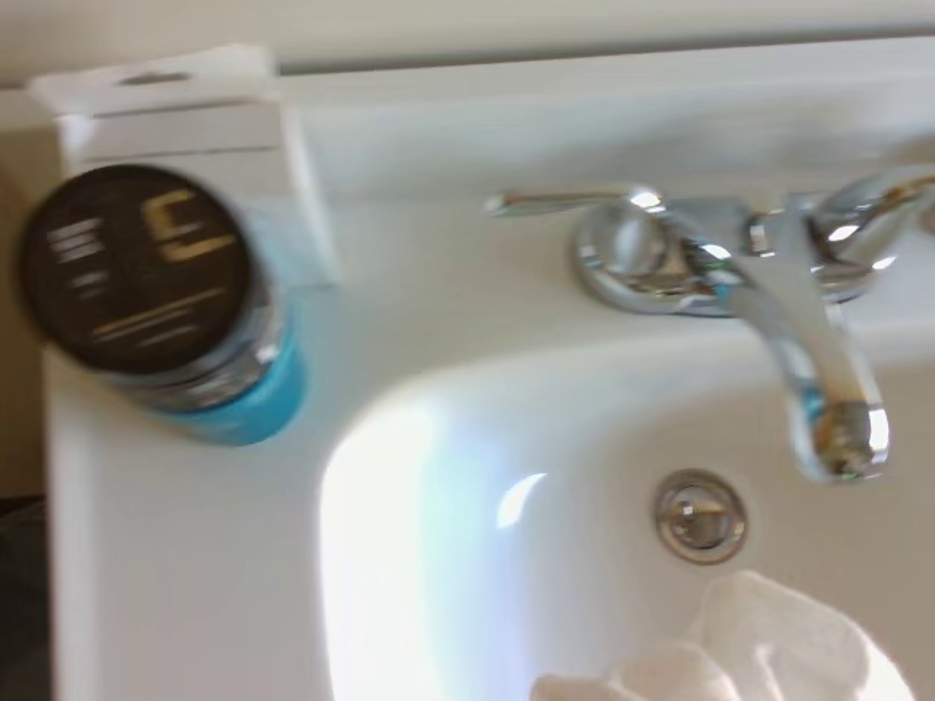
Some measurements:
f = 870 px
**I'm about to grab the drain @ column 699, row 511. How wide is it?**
I'd estimate 2.0 inches.

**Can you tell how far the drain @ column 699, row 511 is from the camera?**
18.8 inches.

